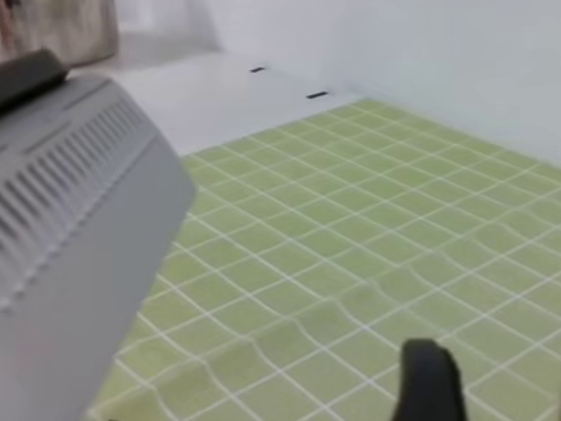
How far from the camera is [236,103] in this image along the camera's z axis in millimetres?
1058

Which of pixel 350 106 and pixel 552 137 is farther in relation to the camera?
pixel 350 106

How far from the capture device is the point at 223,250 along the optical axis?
0.690 m

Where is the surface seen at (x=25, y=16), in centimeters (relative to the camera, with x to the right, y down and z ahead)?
(-36.6, -27.9, 118.7)

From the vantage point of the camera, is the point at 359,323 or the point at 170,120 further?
the point at 170,120

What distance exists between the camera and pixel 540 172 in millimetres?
812

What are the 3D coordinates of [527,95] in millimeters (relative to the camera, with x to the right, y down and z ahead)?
(259, -120, 838)

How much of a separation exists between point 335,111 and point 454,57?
16.3 cm

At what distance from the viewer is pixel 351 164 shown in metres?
0.847

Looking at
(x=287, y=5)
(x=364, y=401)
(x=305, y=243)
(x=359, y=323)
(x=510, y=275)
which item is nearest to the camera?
(x=364, y=401)

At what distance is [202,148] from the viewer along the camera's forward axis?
90.2 centimetres

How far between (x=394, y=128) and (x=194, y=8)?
0.525 m

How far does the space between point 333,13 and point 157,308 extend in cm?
57.2

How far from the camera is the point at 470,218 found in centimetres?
73.0

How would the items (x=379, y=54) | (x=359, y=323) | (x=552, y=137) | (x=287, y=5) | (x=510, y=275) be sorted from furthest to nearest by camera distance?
(x=287, y=5) → (x=379, y=54) → (x=552, y=137) → (x=510, y=275) → (x=359, y=323)

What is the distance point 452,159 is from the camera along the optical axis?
2.789ft

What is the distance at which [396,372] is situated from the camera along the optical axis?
53.2 centimetres

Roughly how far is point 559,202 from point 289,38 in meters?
0.519

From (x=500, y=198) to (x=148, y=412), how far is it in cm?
41.3

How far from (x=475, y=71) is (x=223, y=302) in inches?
17.20

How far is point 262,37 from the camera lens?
119.5 centimetres

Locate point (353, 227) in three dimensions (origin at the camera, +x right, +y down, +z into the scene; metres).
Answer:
(0.066, 0.015, 0.721)

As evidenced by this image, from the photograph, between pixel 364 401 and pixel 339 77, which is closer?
pixel 364 401
